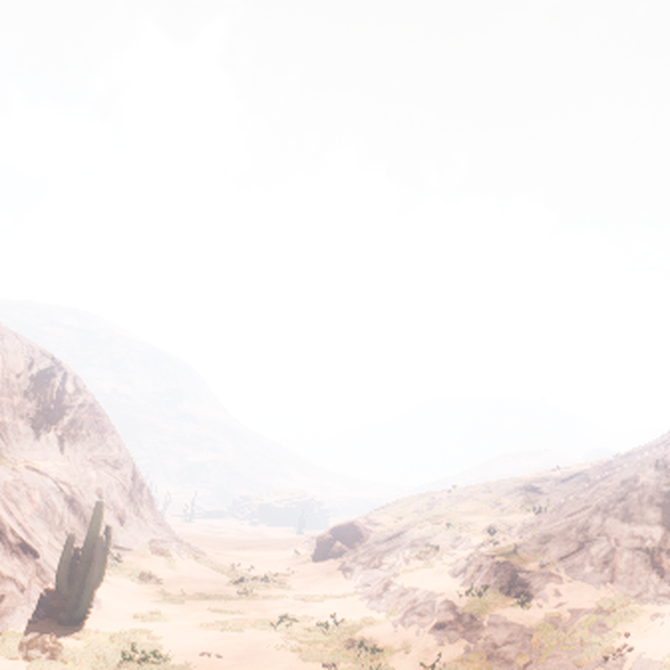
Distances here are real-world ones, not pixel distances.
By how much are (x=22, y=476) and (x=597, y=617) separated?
87.7 ft

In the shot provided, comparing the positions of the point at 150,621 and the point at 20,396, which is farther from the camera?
the point at 20,396

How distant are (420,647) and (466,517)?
70.1 ft

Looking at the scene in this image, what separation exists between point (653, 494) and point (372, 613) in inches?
517

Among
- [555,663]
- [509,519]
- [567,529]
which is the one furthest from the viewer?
[509,519]

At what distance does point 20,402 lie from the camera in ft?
129

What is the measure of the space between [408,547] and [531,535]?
1095 cm

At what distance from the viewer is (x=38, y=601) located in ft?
79.0

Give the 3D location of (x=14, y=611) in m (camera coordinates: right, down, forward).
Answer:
(-10.10, 8.87, 22.48)

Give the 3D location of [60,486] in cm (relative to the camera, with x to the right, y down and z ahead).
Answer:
(-1417, 791, 3621)

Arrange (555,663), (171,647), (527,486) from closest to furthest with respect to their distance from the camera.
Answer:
(555,663) < (171,647) < (527,486)

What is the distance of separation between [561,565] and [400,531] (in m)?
18.2

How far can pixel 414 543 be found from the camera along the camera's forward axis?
3884cm

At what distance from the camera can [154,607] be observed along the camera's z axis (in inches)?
1107

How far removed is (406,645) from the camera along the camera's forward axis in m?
22.7

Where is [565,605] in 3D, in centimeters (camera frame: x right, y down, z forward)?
(807, 928, 2155)

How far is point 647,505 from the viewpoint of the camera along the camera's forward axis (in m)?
25.8

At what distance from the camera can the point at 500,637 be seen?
68.0 ft

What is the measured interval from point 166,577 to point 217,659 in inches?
620

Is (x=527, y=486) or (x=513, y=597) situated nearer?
(x=513, y=597)

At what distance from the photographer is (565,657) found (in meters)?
18.0

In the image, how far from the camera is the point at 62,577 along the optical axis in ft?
77.0
